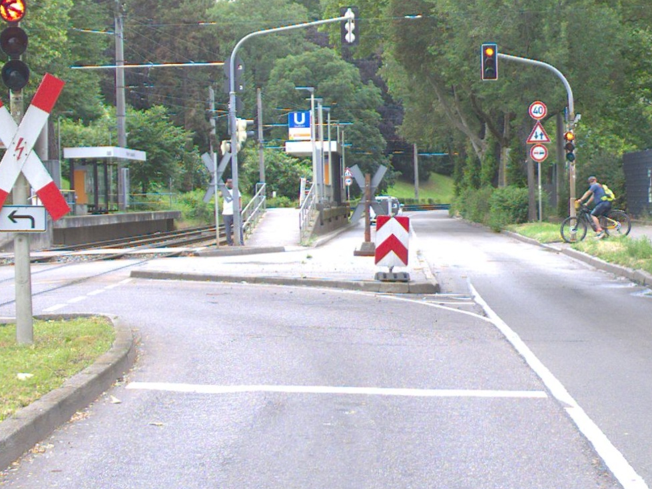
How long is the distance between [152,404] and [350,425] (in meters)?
1.71

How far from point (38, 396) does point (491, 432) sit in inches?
111

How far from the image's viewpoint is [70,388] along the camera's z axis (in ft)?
49.2

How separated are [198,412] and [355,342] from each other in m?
6.63

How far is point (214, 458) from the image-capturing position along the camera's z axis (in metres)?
12.4

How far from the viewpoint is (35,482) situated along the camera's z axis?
37.1ft

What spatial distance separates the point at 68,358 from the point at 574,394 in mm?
3809

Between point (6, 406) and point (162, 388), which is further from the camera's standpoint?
point (162, 388)

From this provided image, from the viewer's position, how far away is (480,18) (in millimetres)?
79231

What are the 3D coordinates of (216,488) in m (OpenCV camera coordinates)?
(-0.53, 1.17, 11.09)

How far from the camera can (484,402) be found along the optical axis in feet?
52.4

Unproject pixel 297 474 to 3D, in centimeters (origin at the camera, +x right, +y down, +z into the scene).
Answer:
(-15, 118, 1177)

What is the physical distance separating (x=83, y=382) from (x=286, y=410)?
1.53 metres

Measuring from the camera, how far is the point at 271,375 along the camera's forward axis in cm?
1781

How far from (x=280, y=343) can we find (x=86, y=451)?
893 centimetres

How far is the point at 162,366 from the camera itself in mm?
18345

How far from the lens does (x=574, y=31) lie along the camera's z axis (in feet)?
256

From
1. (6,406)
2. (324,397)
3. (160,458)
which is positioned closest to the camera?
(160,458)

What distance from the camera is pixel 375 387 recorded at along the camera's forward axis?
16.9 m

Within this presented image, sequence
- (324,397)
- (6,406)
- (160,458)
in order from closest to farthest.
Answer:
(160,458)
(6,406)
(324,397)

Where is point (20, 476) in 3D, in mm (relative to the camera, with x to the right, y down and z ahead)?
(-1514, 1147, 11427)

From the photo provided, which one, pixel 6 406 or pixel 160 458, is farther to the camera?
pixel 6 406
